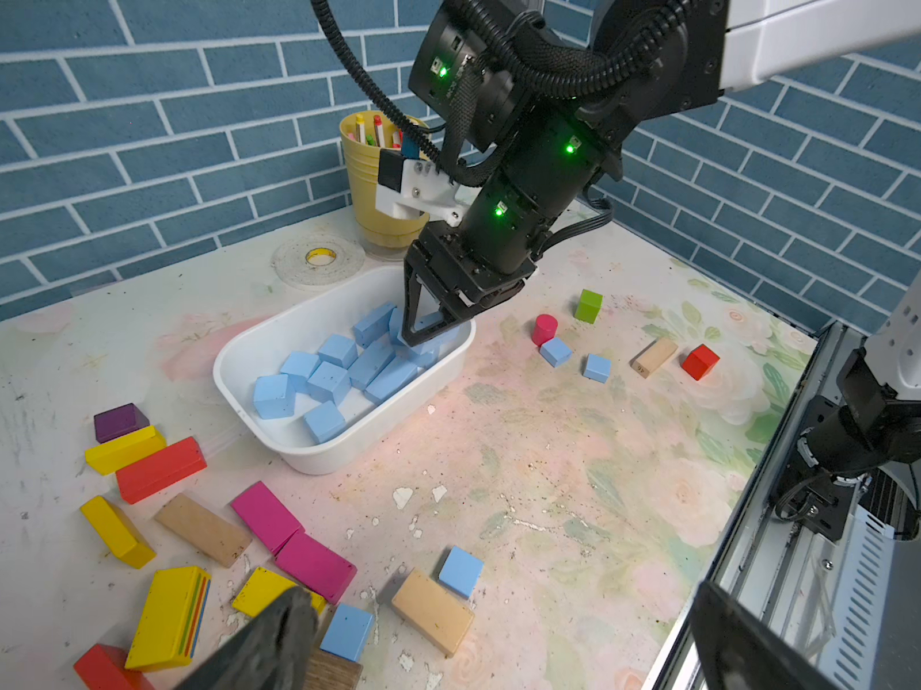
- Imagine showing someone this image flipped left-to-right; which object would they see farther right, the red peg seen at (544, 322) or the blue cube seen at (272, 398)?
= the blue cube
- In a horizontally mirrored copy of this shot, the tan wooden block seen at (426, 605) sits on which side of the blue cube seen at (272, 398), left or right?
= left
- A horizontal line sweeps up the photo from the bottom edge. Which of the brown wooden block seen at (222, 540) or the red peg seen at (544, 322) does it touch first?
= the brown wooden block
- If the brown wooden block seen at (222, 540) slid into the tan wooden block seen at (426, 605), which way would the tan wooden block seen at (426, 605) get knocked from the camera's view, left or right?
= right
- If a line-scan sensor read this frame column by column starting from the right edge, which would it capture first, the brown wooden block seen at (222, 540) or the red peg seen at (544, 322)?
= the red peg
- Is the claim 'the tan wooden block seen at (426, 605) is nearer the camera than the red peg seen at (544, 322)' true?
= yes
